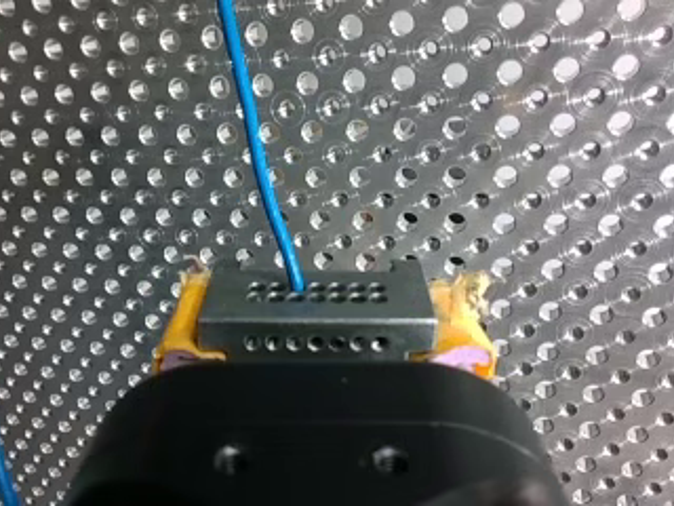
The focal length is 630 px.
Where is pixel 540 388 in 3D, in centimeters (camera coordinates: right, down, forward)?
(9.3, 6.3, 29.4)

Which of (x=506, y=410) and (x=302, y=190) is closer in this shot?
(x=506, y=410)

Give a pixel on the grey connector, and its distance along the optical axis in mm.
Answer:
(312, 302), 118 mm

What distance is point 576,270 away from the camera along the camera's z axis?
0.267 meters

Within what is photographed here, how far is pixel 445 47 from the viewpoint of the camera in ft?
0.802

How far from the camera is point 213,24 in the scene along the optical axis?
0.863 ft

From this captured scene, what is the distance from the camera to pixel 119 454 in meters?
0.072

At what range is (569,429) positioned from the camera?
29.9 cm

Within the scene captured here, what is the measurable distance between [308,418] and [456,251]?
208mm

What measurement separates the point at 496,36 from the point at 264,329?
17.2 cm

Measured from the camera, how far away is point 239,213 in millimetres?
300

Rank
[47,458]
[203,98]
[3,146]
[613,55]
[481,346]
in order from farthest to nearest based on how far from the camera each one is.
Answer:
[47,458] → [3,146] → [203,98] → [613,55] → [481,346]

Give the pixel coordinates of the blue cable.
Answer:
[260,159]

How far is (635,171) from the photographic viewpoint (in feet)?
0.807

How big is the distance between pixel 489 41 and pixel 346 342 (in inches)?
6.56

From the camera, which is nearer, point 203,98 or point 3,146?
point 203,98

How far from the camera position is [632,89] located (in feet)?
0.770

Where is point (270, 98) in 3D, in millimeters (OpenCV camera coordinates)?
(-28, -66, 270)

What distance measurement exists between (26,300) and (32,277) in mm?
18
